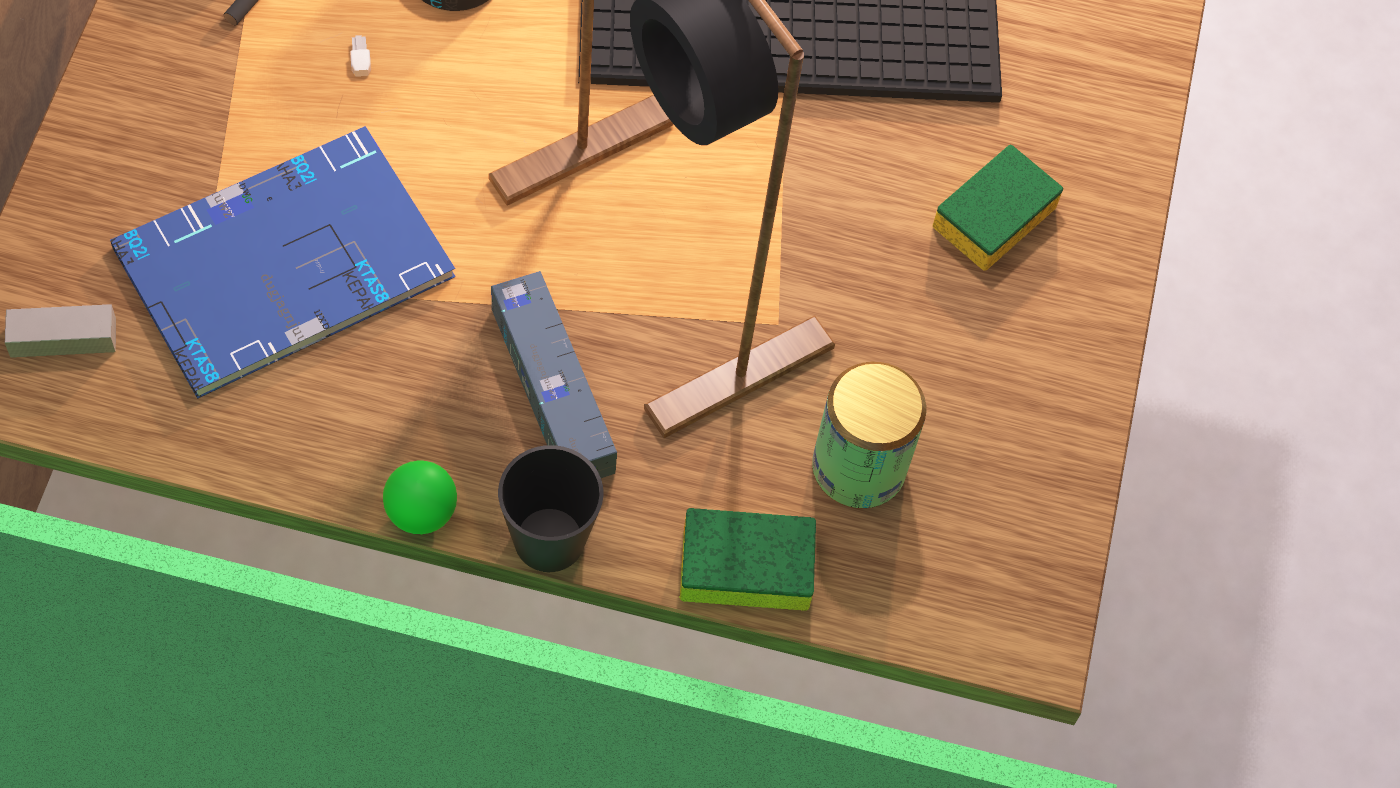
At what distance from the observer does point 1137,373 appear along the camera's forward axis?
1917 millimetres

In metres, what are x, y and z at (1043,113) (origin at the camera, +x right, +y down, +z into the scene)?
(0.292, -0.238, 2.027)

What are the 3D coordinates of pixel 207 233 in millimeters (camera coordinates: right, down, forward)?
(-392, -128, 1901)

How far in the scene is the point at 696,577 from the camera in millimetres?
1774

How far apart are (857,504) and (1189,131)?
1.172 meters

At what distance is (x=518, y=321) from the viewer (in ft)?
6.087

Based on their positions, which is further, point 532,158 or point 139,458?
point 532,158

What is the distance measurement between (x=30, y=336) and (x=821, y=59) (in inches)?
27.01

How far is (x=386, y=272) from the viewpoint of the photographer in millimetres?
1896

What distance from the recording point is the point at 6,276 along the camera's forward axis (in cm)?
188.8

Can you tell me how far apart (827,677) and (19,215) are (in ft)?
3.249

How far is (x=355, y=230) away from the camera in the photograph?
1912 mm

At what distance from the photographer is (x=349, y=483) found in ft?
5.989

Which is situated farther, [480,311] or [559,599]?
[559,599]

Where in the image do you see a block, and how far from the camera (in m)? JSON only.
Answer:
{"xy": [60, 330], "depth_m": 1.841}

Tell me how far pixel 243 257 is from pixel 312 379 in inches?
4.63

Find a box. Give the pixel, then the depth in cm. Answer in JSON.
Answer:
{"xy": [551, 370], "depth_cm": 183.7}

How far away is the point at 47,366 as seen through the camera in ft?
6.082

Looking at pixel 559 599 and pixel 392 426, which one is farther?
pixel 559 599
